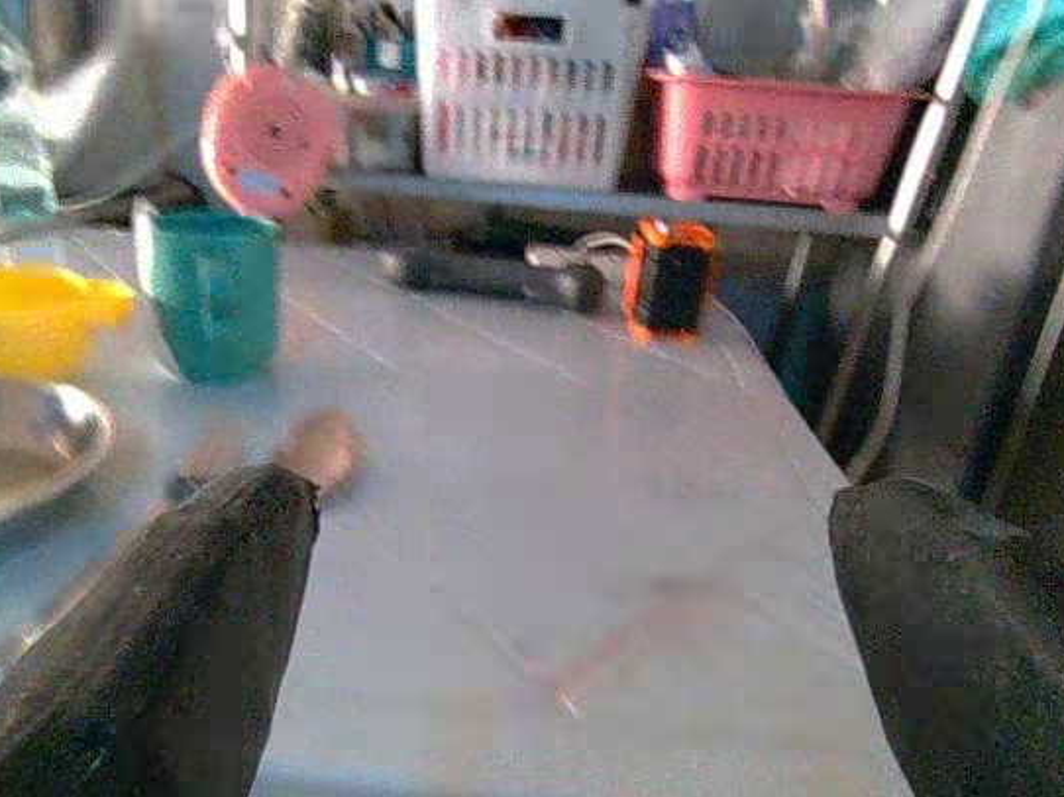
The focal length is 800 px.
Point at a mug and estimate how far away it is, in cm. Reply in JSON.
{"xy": [207, 262], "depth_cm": 42.7}
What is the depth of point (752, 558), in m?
0.341
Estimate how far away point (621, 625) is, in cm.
28.8
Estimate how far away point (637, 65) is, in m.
0.787
